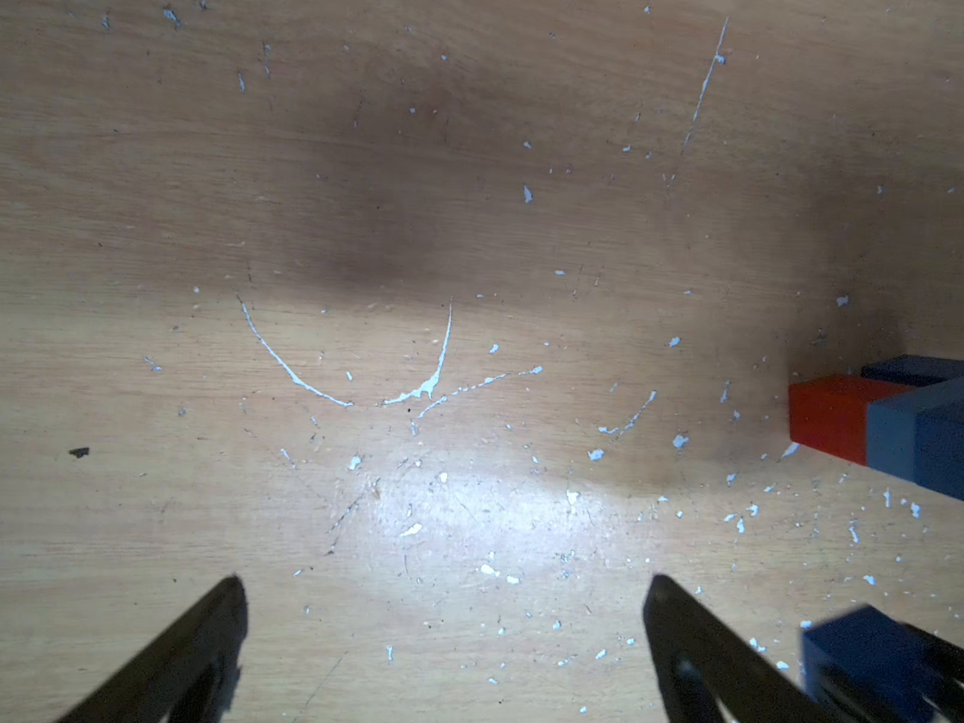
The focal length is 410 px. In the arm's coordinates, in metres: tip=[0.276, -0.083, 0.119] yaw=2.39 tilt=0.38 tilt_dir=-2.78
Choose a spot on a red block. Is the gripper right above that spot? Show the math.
Red block: pixel (826, 402)
Spot straight below the gripper: (392, 436)
Offset right in the image ≈ 0.230 m
Offset up in the image ≈ 0.013 m
Image right, in the arm's axes = (cos(yaw), sin(yaw)) = (cos(2.39), sin(2.39)) = (-0.731, 0.683)
Image up, in the arm's axes = (-sin(yaw), cos(yaw)) = (-0.683, -0.731)
Move = offset right × image right + offset up × image up = 0.230 × (-0.731, 0.683) + 0.013 × (-0.683, -0.731) = (-0.177, 0.148) m
Goal = tip + move = (0.276, -0.083) + (-0.177, 0.148) = (0.099, 0.065) m
Distance to move = √((-0.177)² + 0.148²) = 0.231 m
Lined up (within 0.02 m)? 0.231 ≥ 0.02, so no
